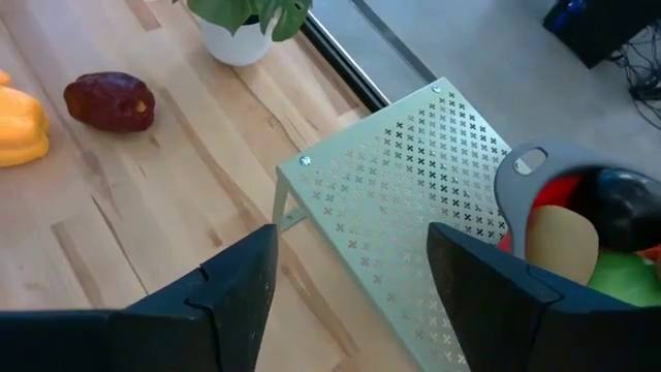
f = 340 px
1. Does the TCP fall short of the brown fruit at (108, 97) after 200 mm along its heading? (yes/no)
yes
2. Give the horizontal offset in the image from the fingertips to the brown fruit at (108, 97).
left 243 mm
